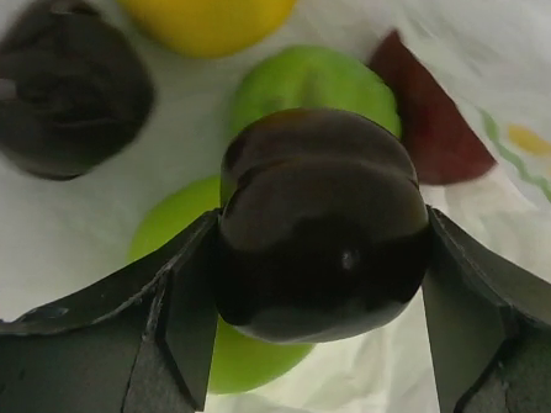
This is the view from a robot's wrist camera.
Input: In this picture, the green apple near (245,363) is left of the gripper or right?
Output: Left, that's it.
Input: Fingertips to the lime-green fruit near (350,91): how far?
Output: My estimate: 2.7 inches.
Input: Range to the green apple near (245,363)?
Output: Close to 6.6 inches.
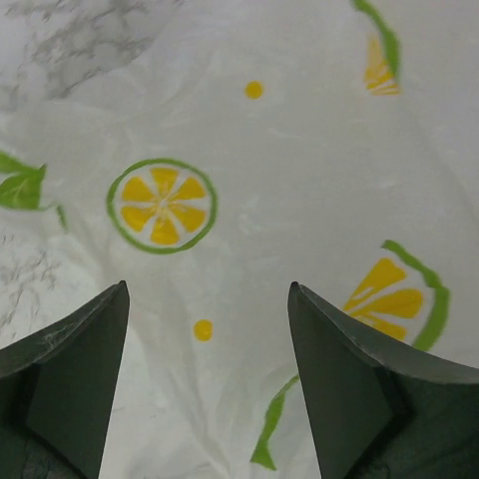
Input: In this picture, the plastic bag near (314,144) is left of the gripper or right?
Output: Right, that's it.
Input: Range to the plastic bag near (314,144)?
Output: Close to 10.5 inches.
